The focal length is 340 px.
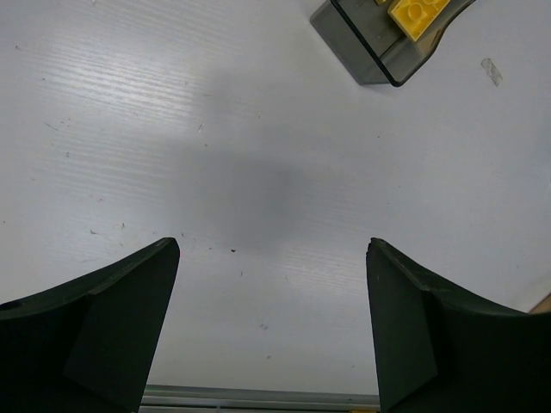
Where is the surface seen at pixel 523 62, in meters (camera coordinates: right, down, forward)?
(0.239, -0.142, 0.321)

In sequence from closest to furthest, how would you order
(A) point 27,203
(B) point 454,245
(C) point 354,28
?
(C) point 354,28 < (A) point 27,203 < (B) point 454,245

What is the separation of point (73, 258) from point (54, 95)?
0.14 meters

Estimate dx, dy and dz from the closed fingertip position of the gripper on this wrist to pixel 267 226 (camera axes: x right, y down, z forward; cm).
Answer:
(-0.2, 0.0, 17.2)

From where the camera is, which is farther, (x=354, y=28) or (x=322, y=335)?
(x=322, y=335)

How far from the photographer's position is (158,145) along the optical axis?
0.28 m

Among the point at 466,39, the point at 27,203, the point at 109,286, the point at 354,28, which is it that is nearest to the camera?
the point at 109,286

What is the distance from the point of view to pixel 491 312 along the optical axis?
0.226 ft

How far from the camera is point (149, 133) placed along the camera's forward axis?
0.28 metres

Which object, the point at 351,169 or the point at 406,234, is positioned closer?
the point at 351,169

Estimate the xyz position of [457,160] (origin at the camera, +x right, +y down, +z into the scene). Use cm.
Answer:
(18.4, -5.0, 33.9)

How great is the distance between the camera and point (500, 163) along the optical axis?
350 mm

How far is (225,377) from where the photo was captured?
14.36 inches

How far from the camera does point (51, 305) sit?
8.1 centimetres

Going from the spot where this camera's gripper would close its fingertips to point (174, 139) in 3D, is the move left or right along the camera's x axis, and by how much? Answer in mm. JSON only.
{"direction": "left", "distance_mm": 79}

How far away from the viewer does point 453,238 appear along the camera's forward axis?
1.203 feet

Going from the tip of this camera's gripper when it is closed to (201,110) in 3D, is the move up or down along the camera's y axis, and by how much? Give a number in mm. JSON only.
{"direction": "up", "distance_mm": 99}

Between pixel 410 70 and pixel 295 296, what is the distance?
0.23 meters

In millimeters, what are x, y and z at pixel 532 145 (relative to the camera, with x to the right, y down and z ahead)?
(269, -67, 350)

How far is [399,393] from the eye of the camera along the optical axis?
0.311 ft

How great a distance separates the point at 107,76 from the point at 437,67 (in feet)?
0.93

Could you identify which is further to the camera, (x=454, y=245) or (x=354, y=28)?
(x=454, y=245)

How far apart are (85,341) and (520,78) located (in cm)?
40.7

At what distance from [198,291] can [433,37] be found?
0.965ft

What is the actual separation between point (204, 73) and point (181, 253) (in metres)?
0.16

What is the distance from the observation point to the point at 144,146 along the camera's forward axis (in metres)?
0.28

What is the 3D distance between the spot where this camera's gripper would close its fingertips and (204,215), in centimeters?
16.8
